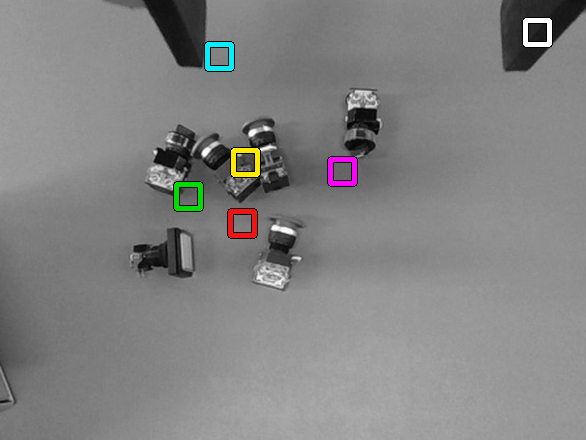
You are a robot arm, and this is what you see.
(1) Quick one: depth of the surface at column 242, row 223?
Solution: It's roughly 0.577 m from the lens.
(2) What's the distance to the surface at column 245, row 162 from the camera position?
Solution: That's 0.576 m.
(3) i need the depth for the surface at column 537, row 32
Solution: Roughly 0.126 m from the viewpoint.
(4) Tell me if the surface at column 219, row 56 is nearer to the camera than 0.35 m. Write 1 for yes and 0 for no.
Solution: 0
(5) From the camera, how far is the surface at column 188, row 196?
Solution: About 0.589 m from the camera.
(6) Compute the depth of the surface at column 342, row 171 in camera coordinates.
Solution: Roughly 0.585 m.
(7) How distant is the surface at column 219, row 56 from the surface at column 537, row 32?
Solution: I get 0.549 m.
